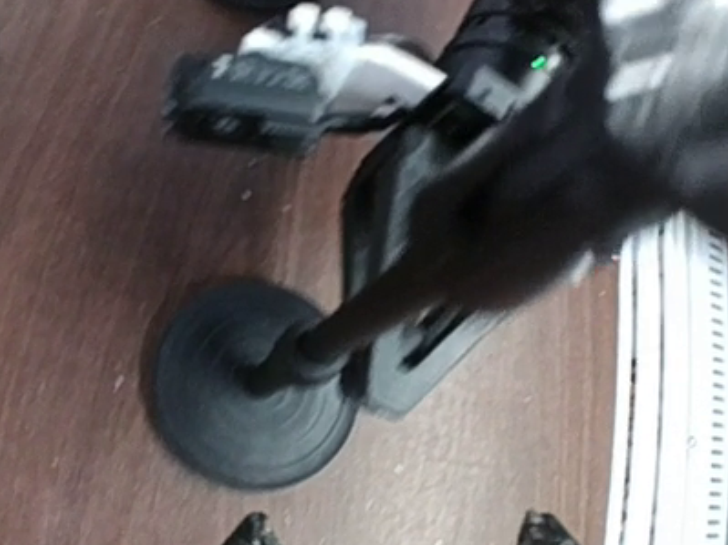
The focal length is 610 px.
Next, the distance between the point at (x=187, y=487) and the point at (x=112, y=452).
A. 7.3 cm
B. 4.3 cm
B.
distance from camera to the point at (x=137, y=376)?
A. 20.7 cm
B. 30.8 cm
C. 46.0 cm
B.
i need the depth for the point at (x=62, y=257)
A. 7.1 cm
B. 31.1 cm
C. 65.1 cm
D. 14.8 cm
B.
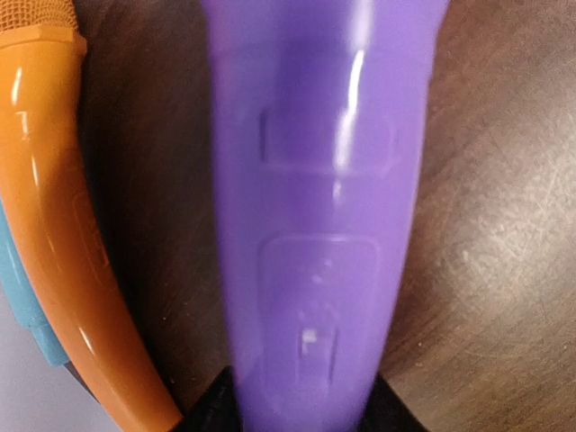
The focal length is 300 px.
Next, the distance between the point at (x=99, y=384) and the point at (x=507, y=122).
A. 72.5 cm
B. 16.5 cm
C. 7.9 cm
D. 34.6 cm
B.
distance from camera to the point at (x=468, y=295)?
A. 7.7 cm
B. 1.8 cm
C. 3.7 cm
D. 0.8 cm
A.
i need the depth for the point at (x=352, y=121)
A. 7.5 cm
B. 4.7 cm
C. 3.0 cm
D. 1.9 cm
B.
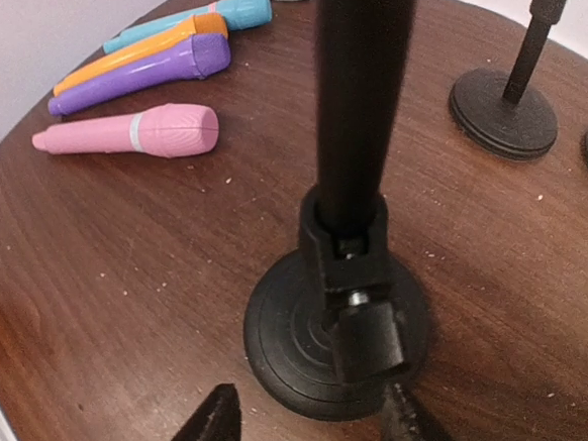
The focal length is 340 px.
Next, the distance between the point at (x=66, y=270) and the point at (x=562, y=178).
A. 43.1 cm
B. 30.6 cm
A.
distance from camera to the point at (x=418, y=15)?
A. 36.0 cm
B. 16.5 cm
A.
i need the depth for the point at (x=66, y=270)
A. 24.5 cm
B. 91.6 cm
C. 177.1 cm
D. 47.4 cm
A.
